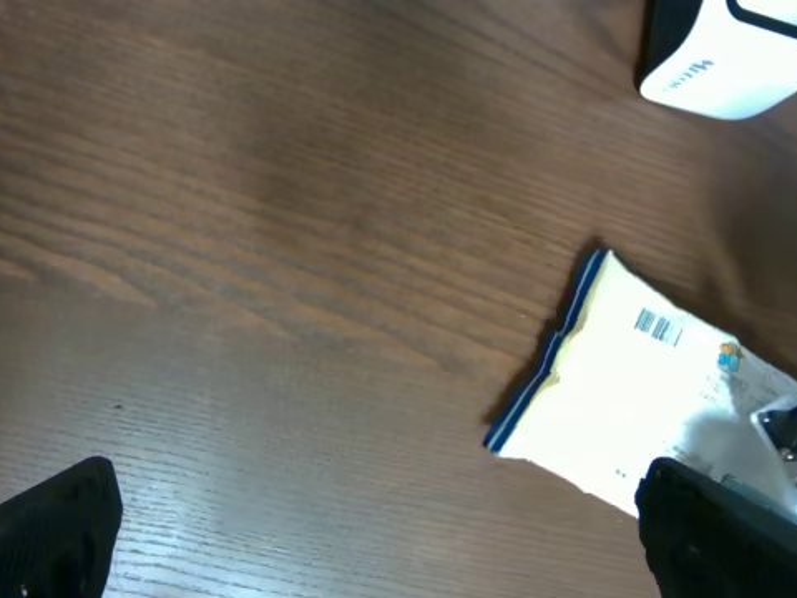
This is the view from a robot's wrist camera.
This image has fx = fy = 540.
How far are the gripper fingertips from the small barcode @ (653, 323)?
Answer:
11.0 in
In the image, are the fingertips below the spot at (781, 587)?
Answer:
no
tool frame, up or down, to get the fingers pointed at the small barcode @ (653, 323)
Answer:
down
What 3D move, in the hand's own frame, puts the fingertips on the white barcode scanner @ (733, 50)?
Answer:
right by 7.9 in, up by 2.6 in, forward by 10.3 in
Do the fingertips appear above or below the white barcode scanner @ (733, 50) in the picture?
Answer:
below
